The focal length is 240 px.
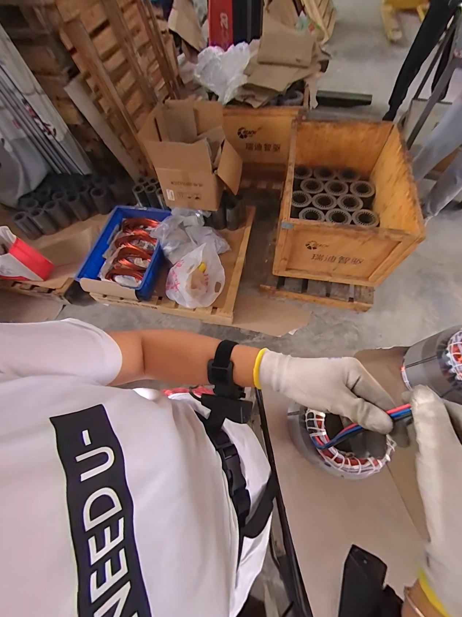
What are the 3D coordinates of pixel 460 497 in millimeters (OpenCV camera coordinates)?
(162, 134, 172)

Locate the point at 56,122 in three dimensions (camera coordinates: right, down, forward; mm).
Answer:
(-1165, -1243, 1623)

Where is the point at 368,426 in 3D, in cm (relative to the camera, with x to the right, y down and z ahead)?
(13.8, 11.8, 24.4)

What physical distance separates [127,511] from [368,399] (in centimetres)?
23.9

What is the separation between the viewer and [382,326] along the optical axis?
1571 mm

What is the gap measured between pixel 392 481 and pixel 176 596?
0.48 meters

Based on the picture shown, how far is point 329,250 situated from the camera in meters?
1.27

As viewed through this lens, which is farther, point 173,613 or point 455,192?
point 455,192

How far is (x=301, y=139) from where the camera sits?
1572 millimetres

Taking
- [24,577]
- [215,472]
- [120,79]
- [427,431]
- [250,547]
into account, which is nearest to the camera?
[24,577]

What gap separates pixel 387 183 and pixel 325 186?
1.209 ft

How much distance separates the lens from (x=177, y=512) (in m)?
0.21

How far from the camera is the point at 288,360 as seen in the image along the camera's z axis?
0.29 meters

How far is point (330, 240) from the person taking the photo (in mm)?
1198

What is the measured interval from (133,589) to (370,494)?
0.49 metres

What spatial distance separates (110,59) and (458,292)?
3.00m

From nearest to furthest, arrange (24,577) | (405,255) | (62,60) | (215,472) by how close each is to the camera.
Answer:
(24,577), (215,472), (405,255), (62,60)

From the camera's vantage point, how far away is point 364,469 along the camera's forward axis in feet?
1.21

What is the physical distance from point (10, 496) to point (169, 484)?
4.45 inches

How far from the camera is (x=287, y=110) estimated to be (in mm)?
1678

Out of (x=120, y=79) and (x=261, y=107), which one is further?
(x=120, y=79)

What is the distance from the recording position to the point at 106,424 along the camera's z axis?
0.20 metres

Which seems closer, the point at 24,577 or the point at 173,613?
the point at 24,577
